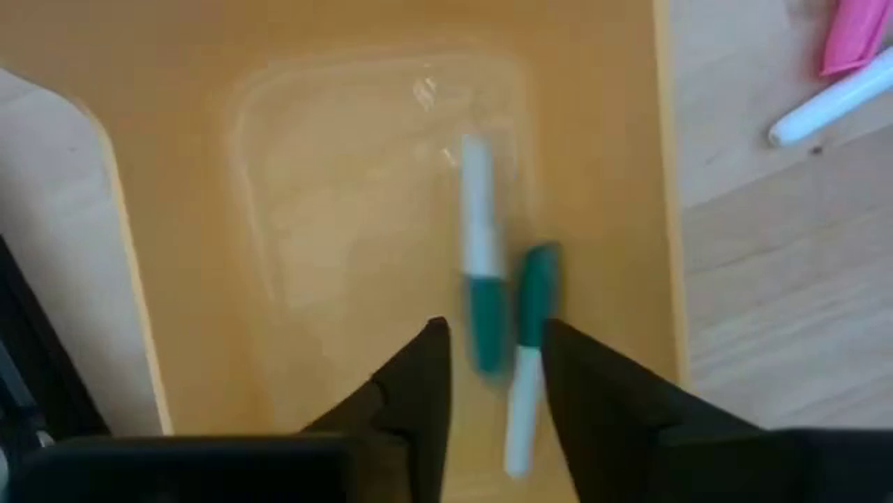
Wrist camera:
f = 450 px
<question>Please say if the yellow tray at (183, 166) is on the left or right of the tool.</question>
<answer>left</answer>
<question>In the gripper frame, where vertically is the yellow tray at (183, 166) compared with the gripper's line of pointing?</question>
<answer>3 cm up</answer>
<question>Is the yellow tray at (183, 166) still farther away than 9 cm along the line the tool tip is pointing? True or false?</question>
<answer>false</answer>
